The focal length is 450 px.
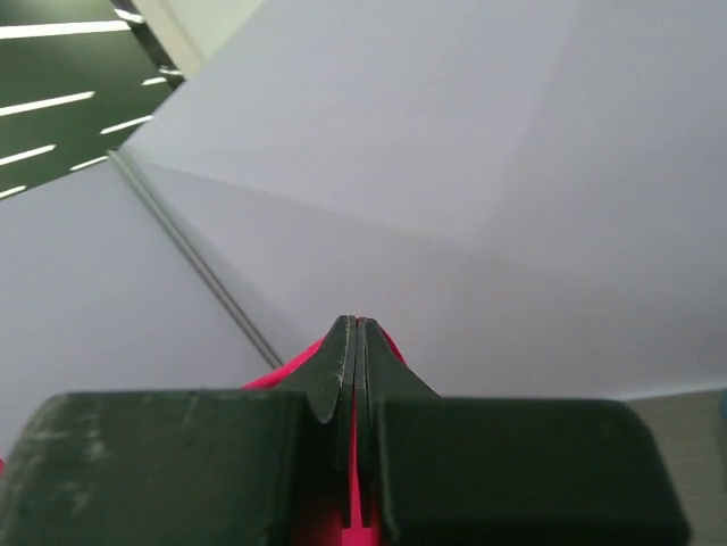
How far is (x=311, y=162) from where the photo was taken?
0.830m

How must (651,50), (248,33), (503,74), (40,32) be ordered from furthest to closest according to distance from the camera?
(40,32), (248,33), (503,74), (651,50)

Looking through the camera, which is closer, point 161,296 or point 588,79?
point 588,79

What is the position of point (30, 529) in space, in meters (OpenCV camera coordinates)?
(-0.022, 0.017, 0.029)

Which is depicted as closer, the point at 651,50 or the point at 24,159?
the point at 651,50

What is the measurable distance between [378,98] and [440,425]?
0.742 m

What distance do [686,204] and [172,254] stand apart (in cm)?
101.6

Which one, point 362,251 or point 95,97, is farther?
point 95,97

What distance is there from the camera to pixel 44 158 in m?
2.835

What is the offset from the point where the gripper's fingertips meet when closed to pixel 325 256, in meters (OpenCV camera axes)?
(-0.081, -0.051, 0.792)

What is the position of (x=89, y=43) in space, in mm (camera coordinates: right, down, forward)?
(-1644, -1360, 2620)

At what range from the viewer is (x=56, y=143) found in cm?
283.2

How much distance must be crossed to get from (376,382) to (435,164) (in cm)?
69.4

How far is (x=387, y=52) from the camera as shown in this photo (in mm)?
671

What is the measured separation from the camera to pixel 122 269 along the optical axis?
3.145 feet

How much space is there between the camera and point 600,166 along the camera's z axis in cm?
64.7

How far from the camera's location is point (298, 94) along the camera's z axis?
76.5 cm

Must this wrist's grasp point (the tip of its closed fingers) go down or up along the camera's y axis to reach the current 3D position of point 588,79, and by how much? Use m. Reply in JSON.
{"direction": "up", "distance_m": 0.278}

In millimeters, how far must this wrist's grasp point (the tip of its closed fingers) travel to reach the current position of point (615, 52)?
609

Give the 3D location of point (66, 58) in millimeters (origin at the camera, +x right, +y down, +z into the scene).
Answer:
(-1750, -1250, 2577)

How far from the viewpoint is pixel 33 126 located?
267.4 cm

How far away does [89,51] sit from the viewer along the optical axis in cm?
264.7

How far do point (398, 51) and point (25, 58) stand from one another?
2.739 m

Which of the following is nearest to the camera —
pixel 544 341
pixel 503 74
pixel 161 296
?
pixel 503 74

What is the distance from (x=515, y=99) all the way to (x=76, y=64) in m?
2.960

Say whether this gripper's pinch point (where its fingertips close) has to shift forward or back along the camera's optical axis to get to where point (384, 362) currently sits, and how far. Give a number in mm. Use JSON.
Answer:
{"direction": "back", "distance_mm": 50}

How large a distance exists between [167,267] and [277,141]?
17.04 inches
